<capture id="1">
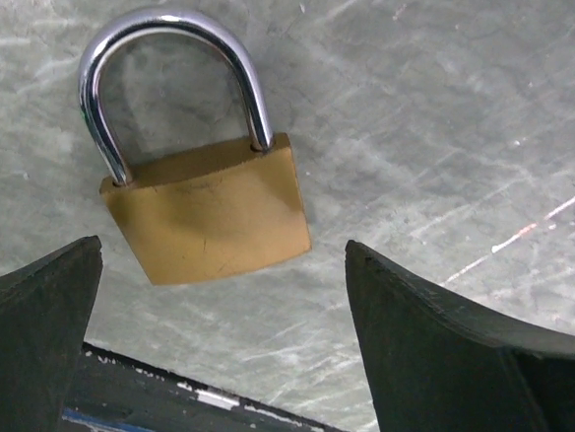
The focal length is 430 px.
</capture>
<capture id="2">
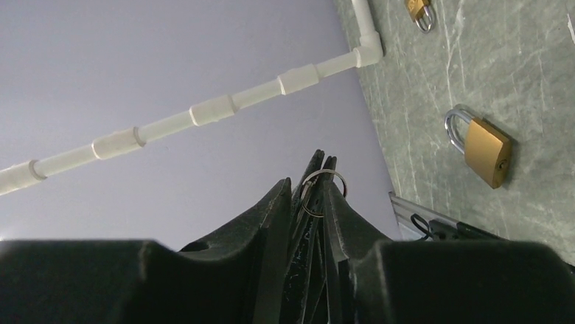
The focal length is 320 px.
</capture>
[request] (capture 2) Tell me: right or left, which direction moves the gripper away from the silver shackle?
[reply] left
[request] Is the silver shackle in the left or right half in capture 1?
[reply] left
